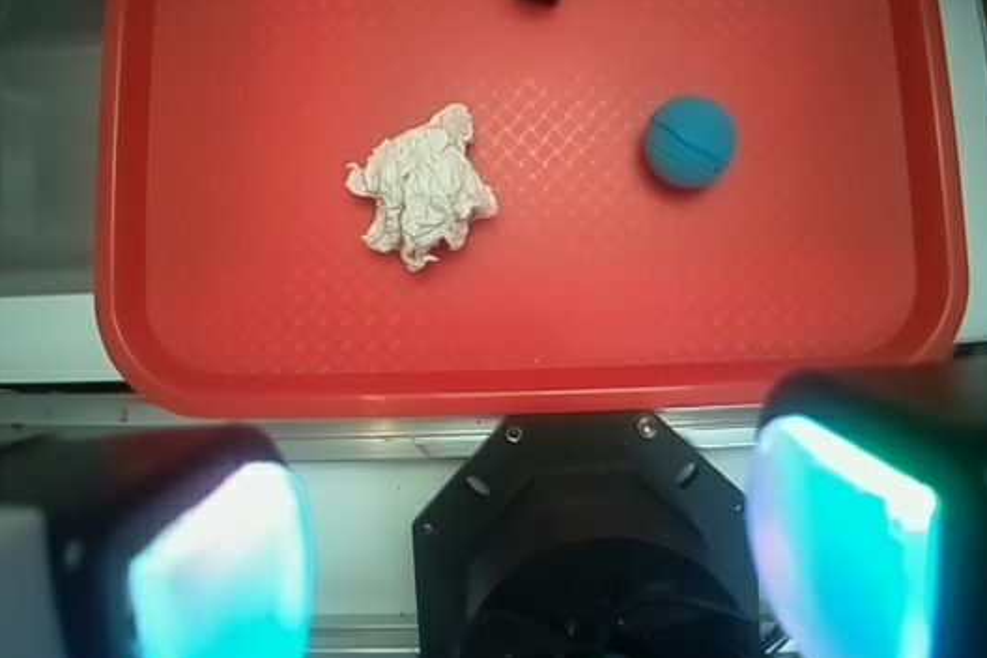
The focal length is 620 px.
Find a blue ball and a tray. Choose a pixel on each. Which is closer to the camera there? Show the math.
Blue ball: pixel (690, 141), depth ≈ 25.1 cm
Tray: pixel (212, 12), depth ≈ 28.8 cm
Depths: 25.1 < 28.8
Closer: blue ball
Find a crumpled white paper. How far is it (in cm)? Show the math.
Position in the image: (419, 184)
Edges: (394, 136), (456, 249)
Size in the image = √((456 − 394)² + (249 − 136)²) = 129 px
Actual size ≈ 5.3 cm
Depth = focal length × actual size ÷ size in the image = 620 × 5.3 ÷ 129 = 25.5 cm
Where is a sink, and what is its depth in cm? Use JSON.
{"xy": [32, 144], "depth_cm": 28.0}
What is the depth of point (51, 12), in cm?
28.6
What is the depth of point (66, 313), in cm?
27.5
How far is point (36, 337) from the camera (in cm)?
27.3
